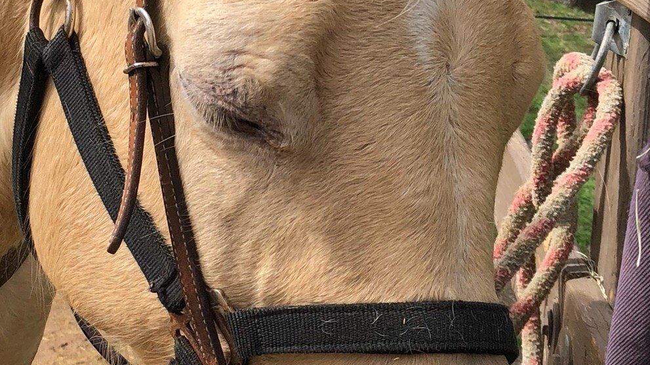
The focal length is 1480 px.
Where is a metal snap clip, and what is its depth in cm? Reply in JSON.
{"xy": [607, 39], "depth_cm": 94.6}
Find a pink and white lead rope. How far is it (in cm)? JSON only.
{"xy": [551, 221], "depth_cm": 90.8}
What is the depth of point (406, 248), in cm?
78.5
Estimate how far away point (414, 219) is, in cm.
78.5
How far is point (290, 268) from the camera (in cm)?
80.5
